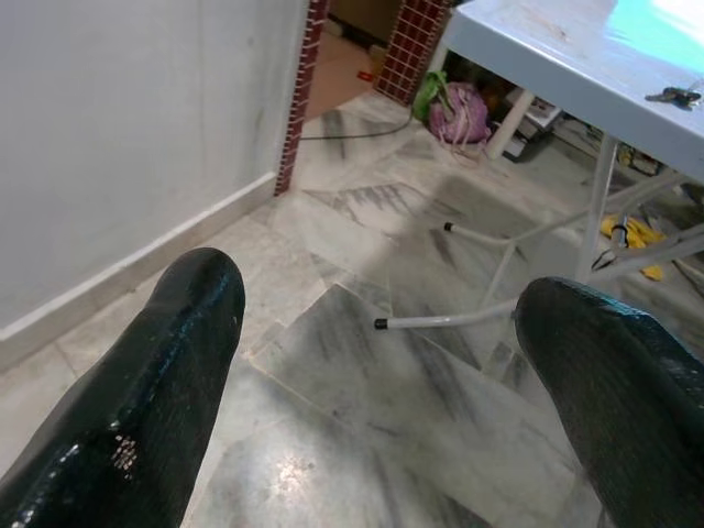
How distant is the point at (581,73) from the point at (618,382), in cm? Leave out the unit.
50.4
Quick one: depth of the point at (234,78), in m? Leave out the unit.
0.896
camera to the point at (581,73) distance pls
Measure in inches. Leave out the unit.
18.7
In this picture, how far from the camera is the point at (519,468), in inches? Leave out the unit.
36.9
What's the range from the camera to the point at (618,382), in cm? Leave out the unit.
7.0
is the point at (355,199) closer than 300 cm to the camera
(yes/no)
yes
